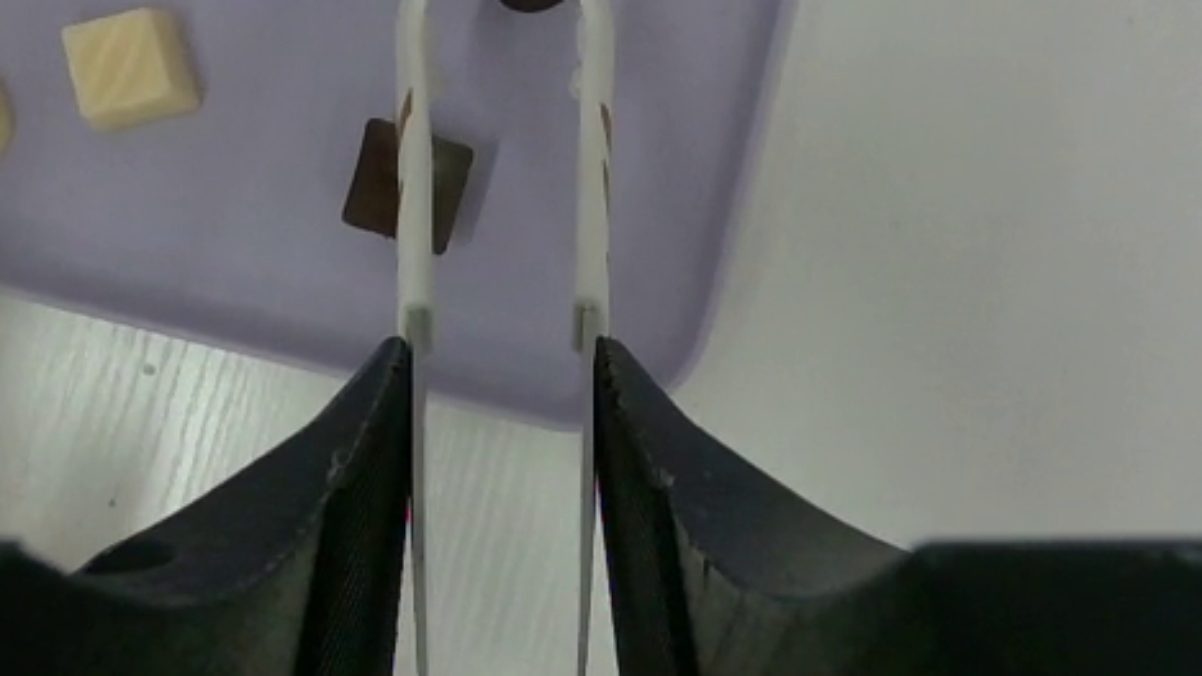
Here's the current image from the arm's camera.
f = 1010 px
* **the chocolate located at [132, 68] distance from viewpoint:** 24.6 centimeters
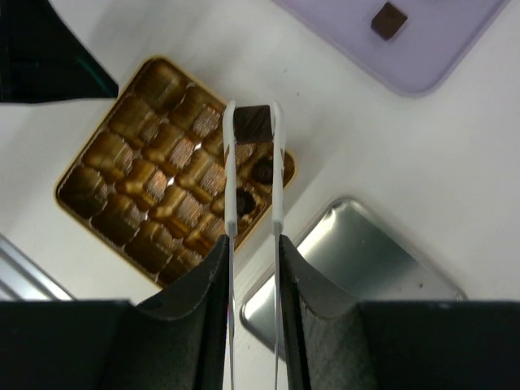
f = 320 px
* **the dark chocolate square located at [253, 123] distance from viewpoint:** 19.3 centimeters
